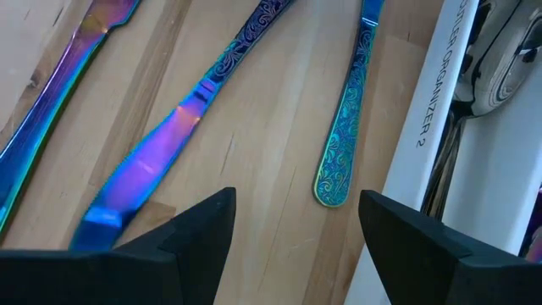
Figure out the distance from the fingertips to the iridescent rainbow metal silverware at [107, 15]. Report lengths in cm.
~13.7 cm
The patterned handle at [334, 174]: how far in front of the fingers, along the direction the hand points? Report lengths in cm.
~3.6 cm
Check whether the patterned handle at [334, 174] lies right of the TCP. True or false?
true
